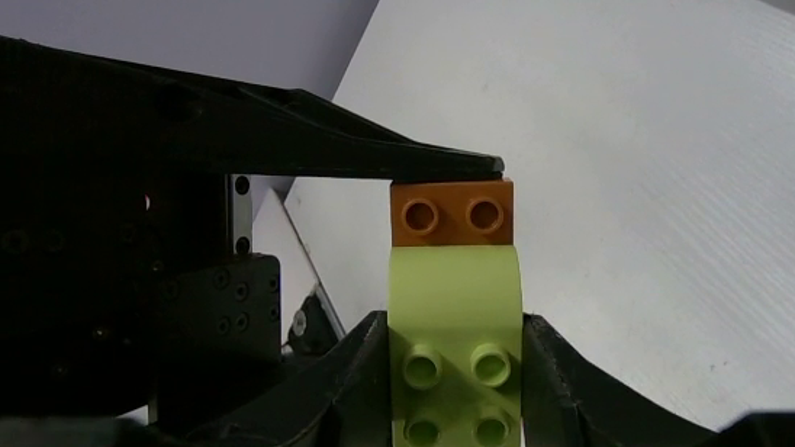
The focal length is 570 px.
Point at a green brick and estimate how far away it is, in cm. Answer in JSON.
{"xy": [456, 296], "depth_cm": 13.4}
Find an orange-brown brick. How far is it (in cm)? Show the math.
Position in the image: (466, 214)
Opposite edges: (390, 214), (512, 212)
Size in the image = sqrt((512 - 390)^2 + (214 - 212)^2) = 122 px
Real size ≈ 3.1 cm
Depth = focal length * real size / size in the image = 570 * 3.1 / 122 = 14.5 cm
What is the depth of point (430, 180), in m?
0.15
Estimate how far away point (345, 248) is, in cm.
61.2
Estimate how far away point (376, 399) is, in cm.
11.5
